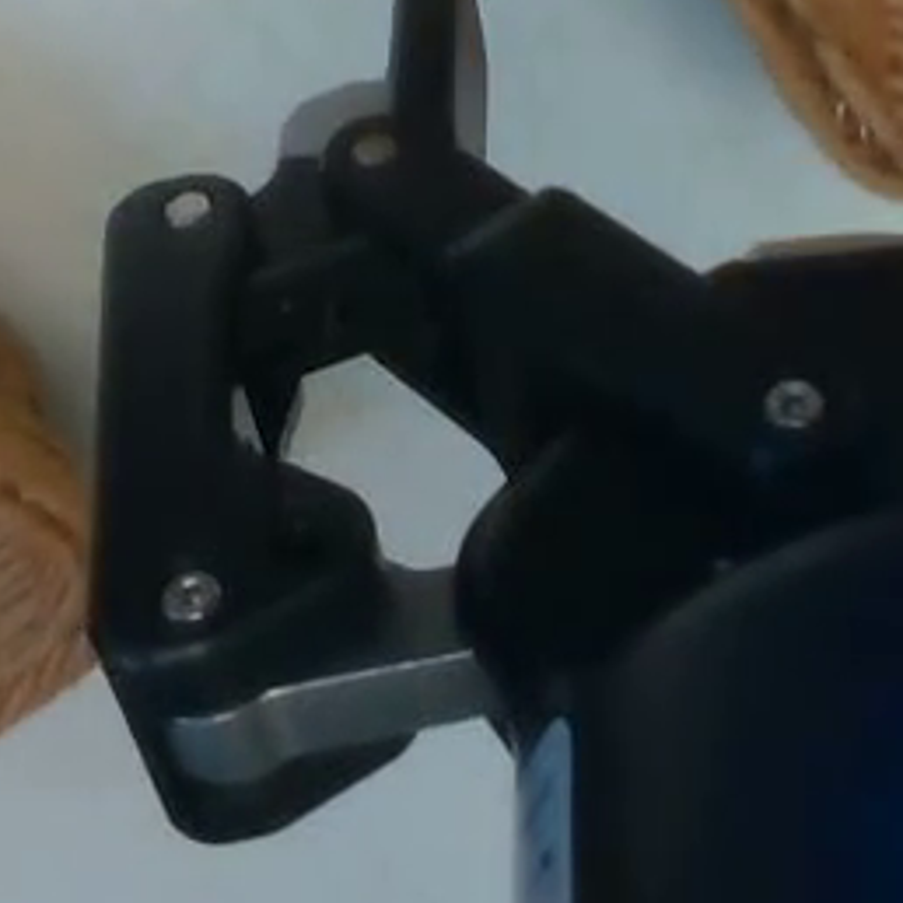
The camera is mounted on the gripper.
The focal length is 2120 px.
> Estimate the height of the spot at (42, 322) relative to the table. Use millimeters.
approx. 0 millimeters
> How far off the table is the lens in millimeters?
approx. 371 millimeters
